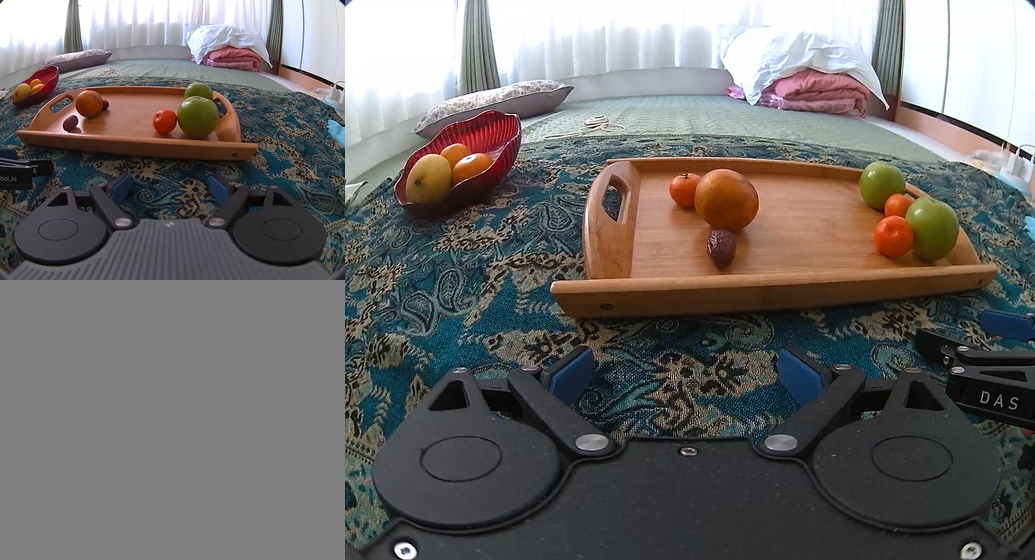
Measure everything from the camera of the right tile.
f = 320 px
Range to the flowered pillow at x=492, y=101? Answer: Roughly 95.4 centimeters from the viewpoint.
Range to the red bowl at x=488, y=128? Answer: Roughly 42.2 centimeters from the viewpoint.
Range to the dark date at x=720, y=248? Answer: Roughly 21.2 centimeters from the viewpoint.
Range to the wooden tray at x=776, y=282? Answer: Roughly 18.1 centimeters from the viewpoint.
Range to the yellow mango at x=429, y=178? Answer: Roughly 28.7 centimeters from the viewpoint.
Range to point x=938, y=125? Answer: Roughly 103.8 centimeters from the viewpoint.
